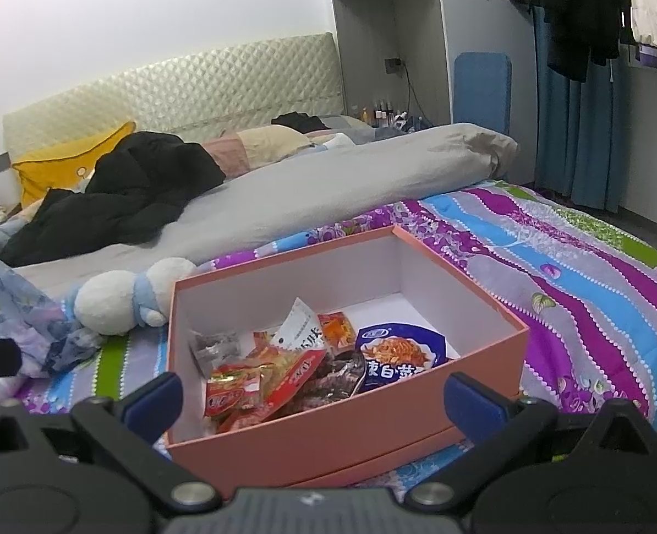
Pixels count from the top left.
The spot at pixel 459,338 is less than 0.2 meters from camera, true? Format: JSON
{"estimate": false}
Need depth of the spot at pixel 134,417 from the camera. [meters] Format: JSON
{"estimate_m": 0.09}
For this image, determine the depth of the spot at pixel 399,85. [meters] Format: JSON
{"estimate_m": 2.17}
Can you tell me which is farther away, the spot at pixel 17,135 or the spot at pixel 164,326? Format: JSON
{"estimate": "spot at pixel 17,135"}
Report the depth value at the spot at pixel 245,60. [meters] Format: JSON
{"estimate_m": 1.83}
From where this photo was taken, how far away is the spot at pixel 17,136? [meters] Format: JSON
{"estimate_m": 1.53}
Please compute the straight-line distance between the spot at pixel 459,338 and the spot at pixel 134,417. [meters] Format: JSON
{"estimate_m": 0.45}
How long would a straight line from the spot at pixel 17,135 to the spot at pixel 245,60 be? [meters] Format: JSON
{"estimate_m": 1.23}
